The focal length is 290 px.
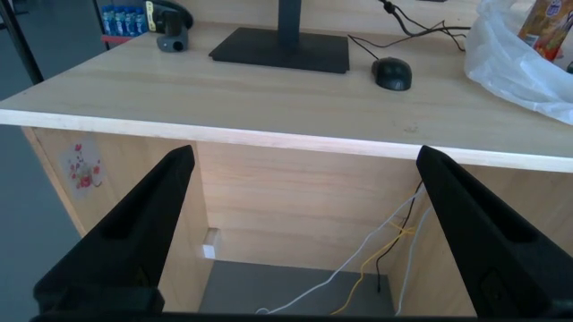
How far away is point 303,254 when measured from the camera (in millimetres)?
1127

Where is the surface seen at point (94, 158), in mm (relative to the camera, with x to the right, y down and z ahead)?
(-290, -13, 435)

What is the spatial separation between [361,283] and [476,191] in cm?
113.3

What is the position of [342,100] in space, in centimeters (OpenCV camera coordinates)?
(7.0, -8.3, 36.2)

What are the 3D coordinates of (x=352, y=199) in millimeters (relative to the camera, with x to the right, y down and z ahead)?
(214, 106, 942)

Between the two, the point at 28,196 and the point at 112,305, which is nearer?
the point at 112,305

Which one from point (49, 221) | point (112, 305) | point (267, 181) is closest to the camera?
point (112, 305)

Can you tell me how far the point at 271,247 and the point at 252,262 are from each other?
0.423ft

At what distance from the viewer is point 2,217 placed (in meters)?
1.341

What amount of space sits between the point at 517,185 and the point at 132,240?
693 mm

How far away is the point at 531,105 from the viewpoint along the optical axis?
36.7cm

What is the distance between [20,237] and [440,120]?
170.7 centimetres

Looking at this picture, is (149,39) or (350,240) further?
(350,240)

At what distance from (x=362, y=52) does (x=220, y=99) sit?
0.328 metres

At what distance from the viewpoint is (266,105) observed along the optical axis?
0.332 metres

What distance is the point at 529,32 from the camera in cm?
44.8

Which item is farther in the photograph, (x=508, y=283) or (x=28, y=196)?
(x=28, y=196)

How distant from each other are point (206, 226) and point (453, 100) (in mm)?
902

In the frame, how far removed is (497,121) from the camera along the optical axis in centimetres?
34.4

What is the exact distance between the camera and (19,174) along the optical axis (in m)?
1.502

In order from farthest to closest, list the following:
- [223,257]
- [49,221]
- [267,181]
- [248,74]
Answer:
[49,221] > [223,257] > [267,181] > [248,74]

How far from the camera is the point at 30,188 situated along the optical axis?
4.774ft

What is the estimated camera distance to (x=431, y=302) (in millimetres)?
837
